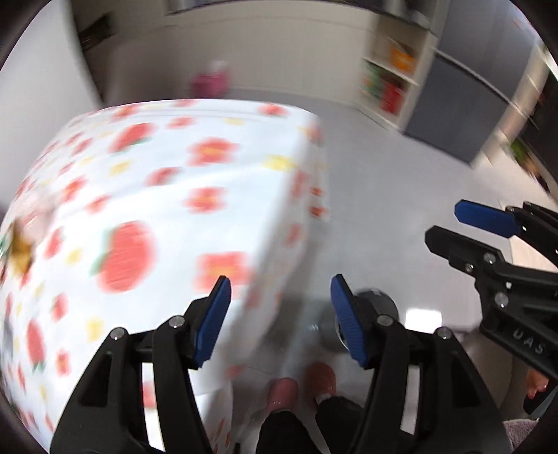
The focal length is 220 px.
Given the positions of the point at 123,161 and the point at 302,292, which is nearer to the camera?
the point at 123,161

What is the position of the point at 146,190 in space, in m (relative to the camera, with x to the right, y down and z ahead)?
(-0.150, -0.042, 0.204)

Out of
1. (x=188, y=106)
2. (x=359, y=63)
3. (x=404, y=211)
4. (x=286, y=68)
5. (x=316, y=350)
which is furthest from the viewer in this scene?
(x=286, y=68)

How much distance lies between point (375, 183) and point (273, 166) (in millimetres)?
1101

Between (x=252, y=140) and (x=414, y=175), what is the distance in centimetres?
136.4

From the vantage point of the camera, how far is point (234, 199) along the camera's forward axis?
0.645ft

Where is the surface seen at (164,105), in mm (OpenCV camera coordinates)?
(-208, -218, 299)

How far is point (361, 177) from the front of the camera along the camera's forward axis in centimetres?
116.5

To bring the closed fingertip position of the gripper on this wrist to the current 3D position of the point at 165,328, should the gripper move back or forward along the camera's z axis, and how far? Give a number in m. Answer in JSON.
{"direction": "back", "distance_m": 0.062}

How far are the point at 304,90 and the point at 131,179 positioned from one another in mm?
1783

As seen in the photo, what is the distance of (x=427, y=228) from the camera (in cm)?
100.7

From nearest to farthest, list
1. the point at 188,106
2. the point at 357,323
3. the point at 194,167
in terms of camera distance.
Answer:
the point at 357,323
the point at 194,167
the point at 188,106

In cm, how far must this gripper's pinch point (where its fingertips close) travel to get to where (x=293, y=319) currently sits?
75.9

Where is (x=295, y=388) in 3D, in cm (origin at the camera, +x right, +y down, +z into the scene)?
(6.0, 61.7, 65.1)

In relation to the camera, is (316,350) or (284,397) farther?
(316,350)

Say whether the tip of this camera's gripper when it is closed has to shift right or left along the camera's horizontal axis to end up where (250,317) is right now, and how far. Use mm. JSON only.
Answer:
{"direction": "left", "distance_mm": 23}

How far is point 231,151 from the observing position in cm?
22.9

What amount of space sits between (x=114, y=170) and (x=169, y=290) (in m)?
0.202

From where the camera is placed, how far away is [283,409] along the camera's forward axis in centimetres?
58.2

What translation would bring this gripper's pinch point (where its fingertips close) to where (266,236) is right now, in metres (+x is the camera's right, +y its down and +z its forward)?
(-0.011, -0.027, 0.050)

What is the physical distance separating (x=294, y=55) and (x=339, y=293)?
6.011 feet

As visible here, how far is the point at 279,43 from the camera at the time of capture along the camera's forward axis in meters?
1.216

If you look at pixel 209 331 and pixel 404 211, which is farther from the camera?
pixel 404 211

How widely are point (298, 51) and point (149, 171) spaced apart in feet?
5.547

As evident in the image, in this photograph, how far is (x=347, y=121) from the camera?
56.73 inches

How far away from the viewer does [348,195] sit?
1.100 metres

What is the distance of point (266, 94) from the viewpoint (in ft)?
5.280
